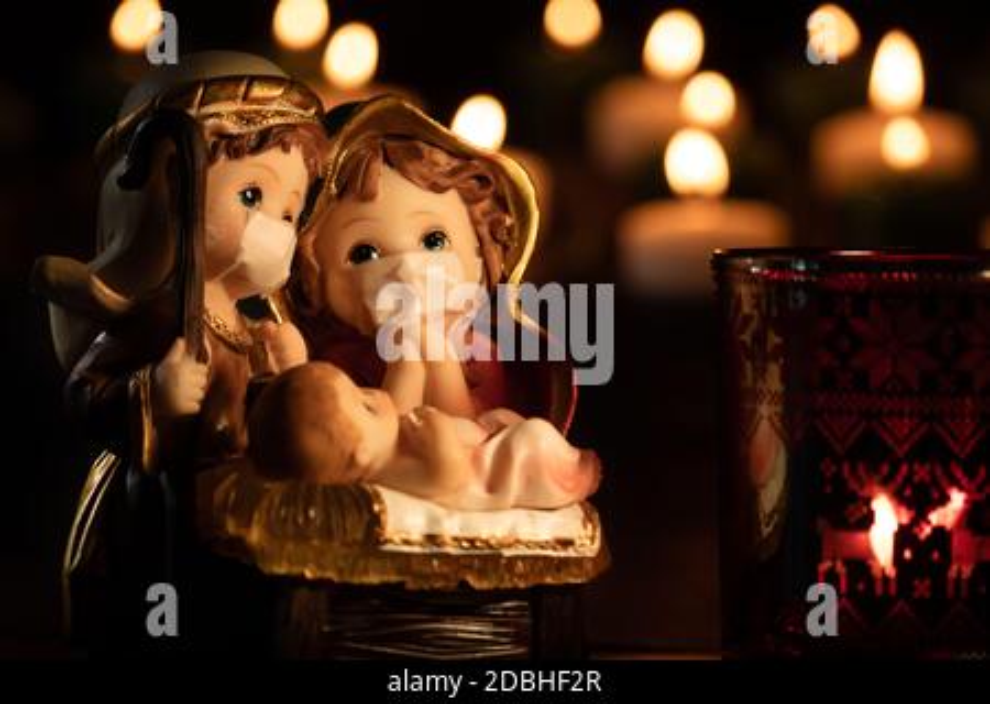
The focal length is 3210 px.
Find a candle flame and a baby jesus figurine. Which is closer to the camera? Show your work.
Candle flame: at (896, 75), depth ~ 68.4 cm
Baby jesus figurine: at (412, 447), depth ~ 54.7 cm
Depths: 54.7 < 68.4
Closer to the camera: baby jesus figurine
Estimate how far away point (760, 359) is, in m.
0.581
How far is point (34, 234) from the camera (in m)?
0.747
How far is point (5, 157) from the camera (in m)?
0.741
